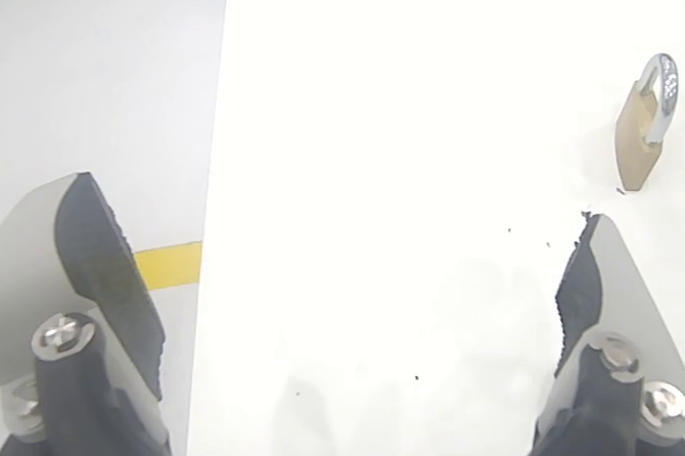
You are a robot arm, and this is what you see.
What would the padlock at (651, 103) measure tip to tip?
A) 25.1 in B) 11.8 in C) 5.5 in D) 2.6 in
D)

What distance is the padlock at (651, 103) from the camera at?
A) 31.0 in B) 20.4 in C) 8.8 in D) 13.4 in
C)

